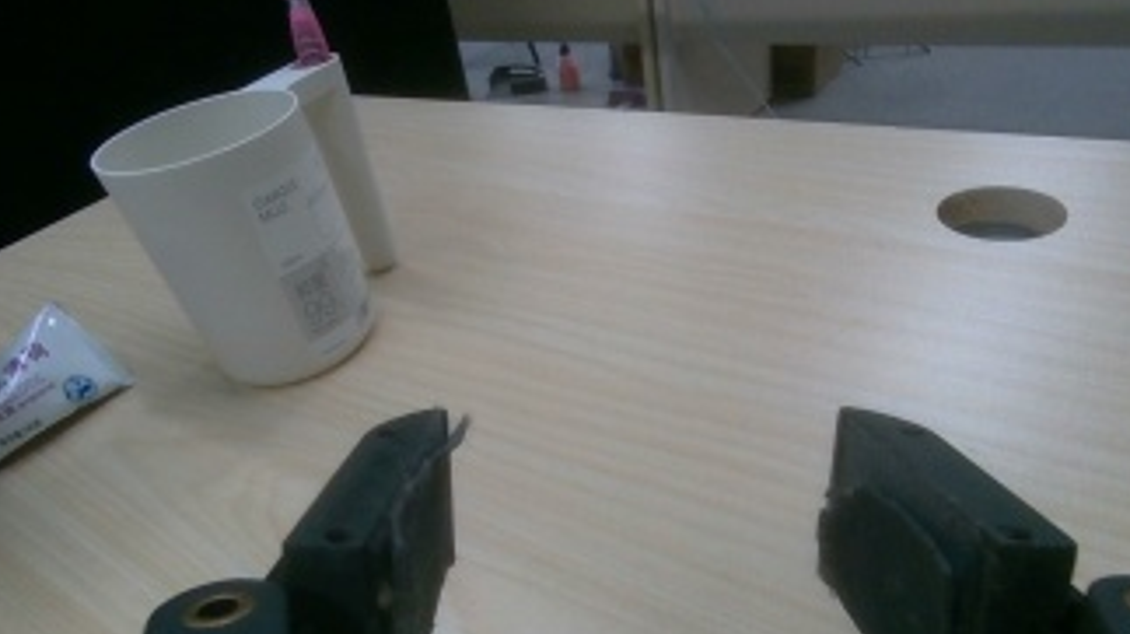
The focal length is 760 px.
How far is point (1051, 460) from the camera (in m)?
0.221
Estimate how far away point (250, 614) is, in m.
0.065
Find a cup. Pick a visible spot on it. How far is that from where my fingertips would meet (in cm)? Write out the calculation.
Where the fingertips would meet: pixel (632, 457), depth ≈ 11.2 cm
Cup: pixel (211, 173), depth ≈ 25.2 cm
Ahead = object depth - fingertip depth = 25.2 - 11.2 = 14.0 cm
Right of the fingertips ≈ -12.9 cm
Down from the fingertips ≈ -8.6 cm
Total distance = √(ahead² + right² + down²) = √(14.0² + (-12.9)² + (-8.6)²) = 20.9 cm
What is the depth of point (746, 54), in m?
1.943
